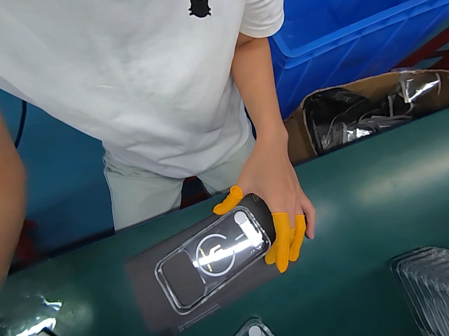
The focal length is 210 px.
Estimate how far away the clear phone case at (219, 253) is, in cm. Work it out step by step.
Edge pixels: (165, 294), (259, 223)
Physical size ~ 16.3 cm
Size in pixels = sqrt((259 - 165)**2 + (294 - 223)**2) = 118 px
Distance from the camera = focal length * physical size / size in pixels = 210 * 16.3 / 118 = 29.0 cm
